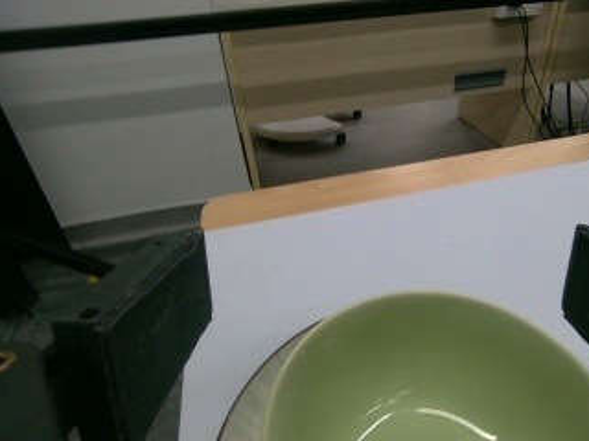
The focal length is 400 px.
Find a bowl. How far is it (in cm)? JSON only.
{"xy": [442, 377], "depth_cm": 19.3}
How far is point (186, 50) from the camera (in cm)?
111.2
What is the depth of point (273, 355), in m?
0.208
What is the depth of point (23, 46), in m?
0.794
